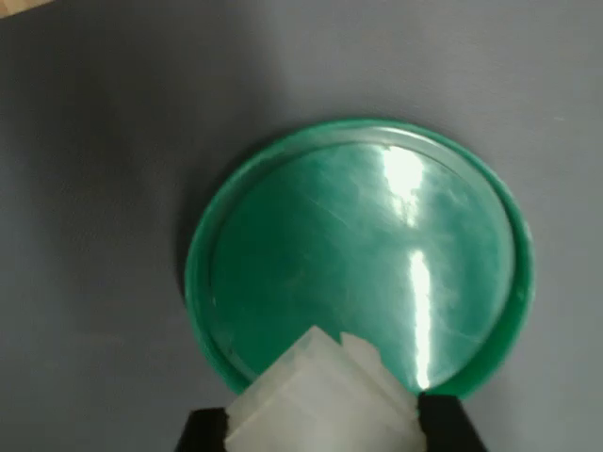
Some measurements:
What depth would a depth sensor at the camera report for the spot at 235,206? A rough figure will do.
Roughly 14 centimeters
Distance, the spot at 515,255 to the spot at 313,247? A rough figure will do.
Roughly 5 centimeters
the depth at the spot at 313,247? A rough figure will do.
Roughly 15 centimeters
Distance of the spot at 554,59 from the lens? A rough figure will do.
Roughly 14 centimeters
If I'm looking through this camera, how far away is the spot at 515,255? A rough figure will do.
Roughly 15 centimeters
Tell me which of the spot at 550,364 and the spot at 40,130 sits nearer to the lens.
The spot at 40,130
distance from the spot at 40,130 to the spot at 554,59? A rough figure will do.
Roughly 13 centimeters
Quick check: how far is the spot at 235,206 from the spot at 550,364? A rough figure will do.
Roughly 10 centimeters
